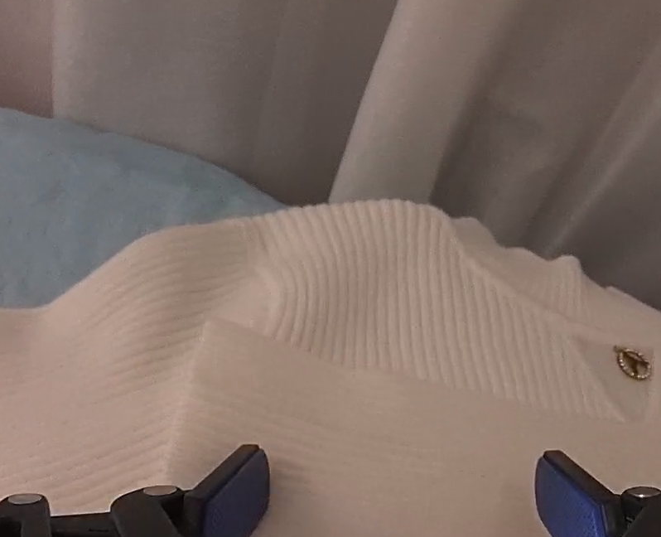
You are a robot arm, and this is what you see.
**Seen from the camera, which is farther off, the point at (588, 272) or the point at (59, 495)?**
the point at (588, 272)

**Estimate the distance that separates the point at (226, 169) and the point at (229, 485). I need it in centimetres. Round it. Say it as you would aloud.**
twenty-six centimetres

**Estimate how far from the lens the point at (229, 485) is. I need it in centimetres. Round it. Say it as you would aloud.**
twelve centimetres

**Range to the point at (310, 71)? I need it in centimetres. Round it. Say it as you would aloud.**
thirty-two centimetres

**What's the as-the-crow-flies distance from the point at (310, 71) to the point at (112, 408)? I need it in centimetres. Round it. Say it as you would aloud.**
twenty-one centimetres

